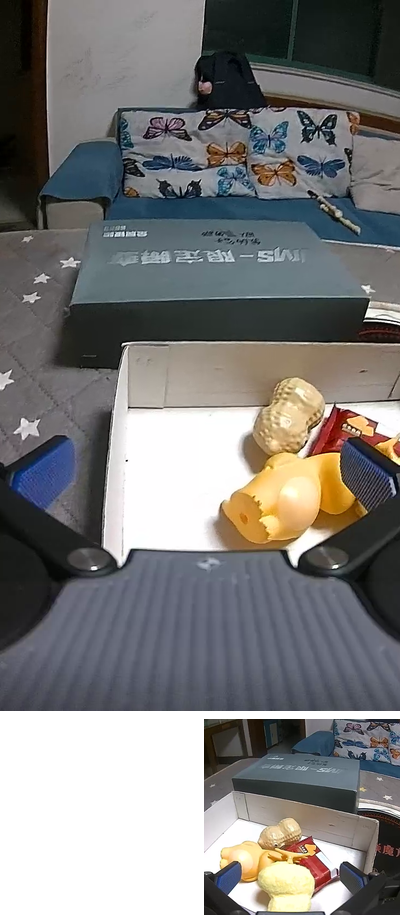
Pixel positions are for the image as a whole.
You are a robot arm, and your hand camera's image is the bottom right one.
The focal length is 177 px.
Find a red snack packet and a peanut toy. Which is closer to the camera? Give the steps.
Red snack packet: at (313, 861), depth ≈ 22.9 cm
Peanut toy: at (282, 832), depth ≈ 26.8 cm
Comparison: 22.9 < 26.8
Closer to the camera: red snack packet
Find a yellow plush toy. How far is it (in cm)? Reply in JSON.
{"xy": [286, 886], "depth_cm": 16.9}
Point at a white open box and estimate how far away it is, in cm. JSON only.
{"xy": [243, 809], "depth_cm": 34.1}
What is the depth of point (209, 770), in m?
2.707
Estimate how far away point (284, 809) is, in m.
0.296
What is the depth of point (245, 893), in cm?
22.0
